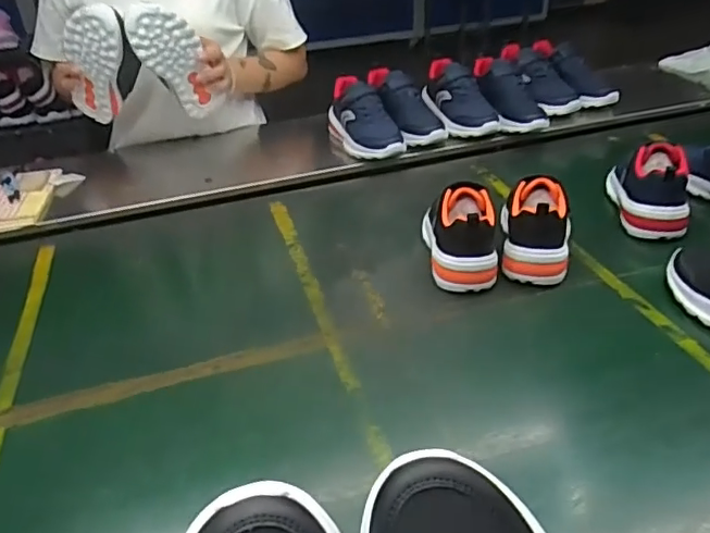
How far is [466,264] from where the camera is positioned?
2.437ft

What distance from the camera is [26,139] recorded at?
1914 millimetres

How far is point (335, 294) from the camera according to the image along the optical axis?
77.1 centimetres

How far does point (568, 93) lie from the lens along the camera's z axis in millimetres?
1173

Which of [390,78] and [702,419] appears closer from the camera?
[702,419]

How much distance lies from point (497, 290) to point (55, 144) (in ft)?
5.557

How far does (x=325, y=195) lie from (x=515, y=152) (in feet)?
1.167

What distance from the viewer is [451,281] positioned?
0.751 meters

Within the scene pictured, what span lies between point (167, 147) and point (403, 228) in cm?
60.8

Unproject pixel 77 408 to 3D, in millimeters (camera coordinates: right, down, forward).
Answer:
(-288, 148, 626)

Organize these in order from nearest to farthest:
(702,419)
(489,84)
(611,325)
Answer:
1. (702,419)
2. (611,325)
3. (489,84)

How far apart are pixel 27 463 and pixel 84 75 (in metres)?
0.653

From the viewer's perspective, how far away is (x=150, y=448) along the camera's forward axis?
0.582 meters

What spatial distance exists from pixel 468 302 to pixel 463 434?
209mm

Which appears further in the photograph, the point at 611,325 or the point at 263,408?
the point at 611,325

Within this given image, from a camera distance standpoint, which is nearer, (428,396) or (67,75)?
(428,396)

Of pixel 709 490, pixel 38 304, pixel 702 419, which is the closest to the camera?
pixel 709 490

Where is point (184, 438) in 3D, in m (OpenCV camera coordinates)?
(-0.168, 0.170, 0.595)

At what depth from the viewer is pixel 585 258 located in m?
0.813

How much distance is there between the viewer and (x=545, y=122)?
1.100m

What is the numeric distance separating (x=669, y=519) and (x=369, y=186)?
70.3cm

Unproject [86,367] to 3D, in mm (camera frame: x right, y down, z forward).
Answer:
(-338, 126, 757)

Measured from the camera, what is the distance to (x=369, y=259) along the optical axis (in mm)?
839
